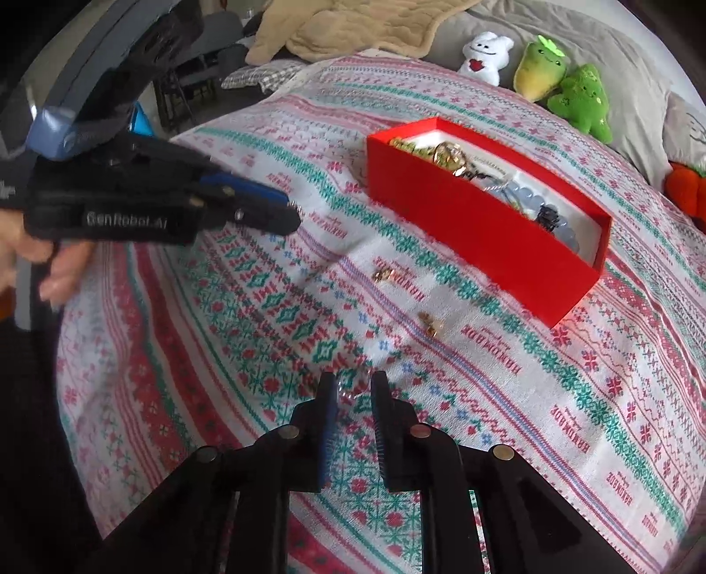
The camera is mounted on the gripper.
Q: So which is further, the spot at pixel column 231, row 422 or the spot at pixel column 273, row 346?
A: That's the spot at pixel column 273, row 346.
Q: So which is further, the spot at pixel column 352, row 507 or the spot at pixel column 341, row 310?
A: That's the spot at pixel column 341, row 310.
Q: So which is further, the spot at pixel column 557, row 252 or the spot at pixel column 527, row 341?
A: That's the spot at pixel column 527, row 341.
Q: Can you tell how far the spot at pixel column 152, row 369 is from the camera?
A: 12.2 centimeters or so.
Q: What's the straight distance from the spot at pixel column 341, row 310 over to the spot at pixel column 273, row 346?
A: ~4.2 centimeters
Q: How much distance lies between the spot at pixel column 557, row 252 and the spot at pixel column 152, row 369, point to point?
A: 23.1 centimeters
